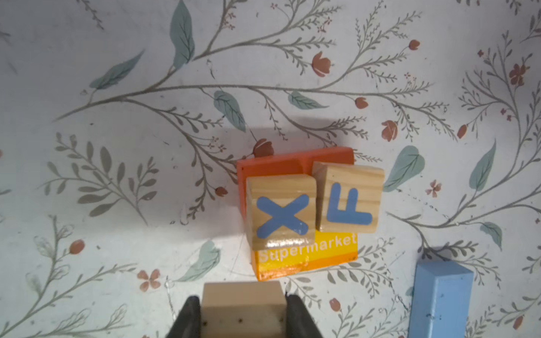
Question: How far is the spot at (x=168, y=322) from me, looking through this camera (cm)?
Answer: 13.5

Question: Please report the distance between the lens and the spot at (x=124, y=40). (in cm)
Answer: 11.0

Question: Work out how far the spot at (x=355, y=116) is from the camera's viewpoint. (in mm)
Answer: 150

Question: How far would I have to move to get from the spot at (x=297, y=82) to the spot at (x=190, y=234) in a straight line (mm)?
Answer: 95

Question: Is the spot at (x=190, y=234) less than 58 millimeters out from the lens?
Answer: No.

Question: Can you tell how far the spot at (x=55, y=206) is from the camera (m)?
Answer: 0.111

